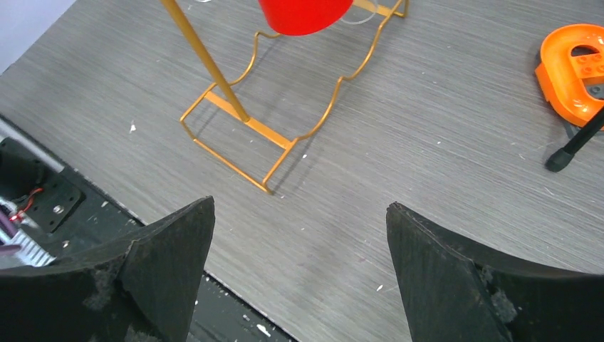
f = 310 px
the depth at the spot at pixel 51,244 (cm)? about 42.5 centimeters
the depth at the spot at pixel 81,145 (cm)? about 48.0 centimeters
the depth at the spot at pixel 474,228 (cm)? about 35.3 centimeters
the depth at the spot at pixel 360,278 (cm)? about 35.3 centimeters
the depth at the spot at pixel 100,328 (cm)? about 6.8 centimeters
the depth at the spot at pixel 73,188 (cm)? about 44.4 centimeters
